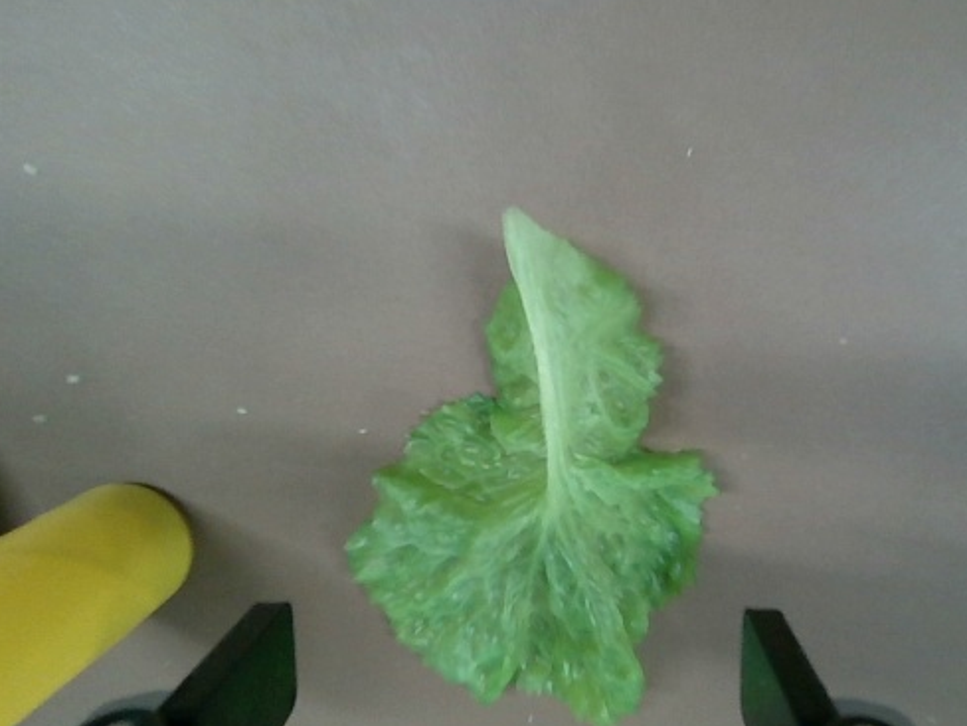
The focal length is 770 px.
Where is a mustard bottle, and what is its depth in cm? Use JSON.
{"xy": [46, 608], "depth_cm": 20.9}
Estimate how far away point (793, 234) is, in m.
0.249
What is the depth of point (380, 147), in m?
0.250
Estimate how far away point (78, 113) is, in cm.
25.2
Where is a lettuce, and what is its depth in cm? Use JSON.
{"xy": [540, 493], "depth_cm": 24.9}
